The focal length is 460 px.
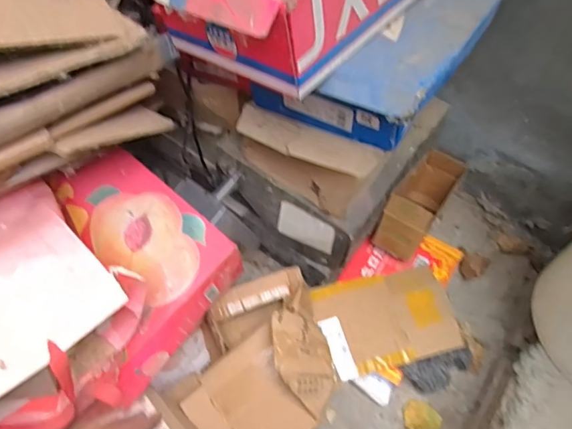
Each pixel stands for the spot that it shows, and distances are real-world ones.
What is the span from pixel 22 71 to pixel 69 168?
139 millimetres

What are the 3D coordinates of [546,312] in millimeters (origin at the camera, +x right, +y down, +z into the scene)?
(397, 149, 695)

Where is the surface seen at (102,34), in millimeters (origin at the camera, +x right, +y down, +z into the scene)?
(-210, -205, 518)

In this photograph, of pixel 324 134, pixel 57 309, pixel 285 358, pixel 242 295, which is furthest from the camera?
pixel 242 295

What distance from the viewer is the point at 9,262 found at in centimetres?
54.1

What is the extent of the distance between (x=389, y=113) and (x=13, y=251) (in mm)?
472

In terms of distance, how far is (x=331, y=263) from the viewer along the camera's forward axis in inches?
30.58

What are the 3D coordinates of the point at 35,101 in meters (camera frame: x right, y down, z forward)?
(-0.271, -0.122, 0.491)

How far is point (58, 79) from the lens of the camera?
0.492 m

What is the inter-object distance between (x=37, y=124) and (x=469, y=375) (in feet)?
2.501

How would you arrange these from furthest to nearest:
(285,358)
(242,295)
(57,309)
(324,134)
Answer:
(242,295)
(285,358)
(324,134)
(57,309)

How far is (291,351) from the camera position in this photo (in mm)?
688

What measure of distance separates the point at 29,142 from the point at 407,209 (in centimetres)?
57.6

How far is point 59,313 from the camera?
20.80 inches

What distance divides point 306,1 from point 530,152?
0.593 metres

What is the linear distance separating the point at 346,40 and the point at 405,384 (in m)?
0.556

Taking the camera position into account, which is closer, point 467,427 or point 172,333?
point 172,333

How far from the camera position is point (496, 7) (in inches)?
24.29

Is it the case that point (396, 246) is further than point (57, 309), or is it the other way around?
point (396, 246)

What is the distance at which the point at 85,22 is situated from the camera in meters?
0.524

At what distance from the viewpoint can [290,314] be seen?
2.398 ft

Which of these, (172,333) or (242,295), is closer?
(172,333)

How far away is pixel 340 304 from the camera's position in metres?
0.805
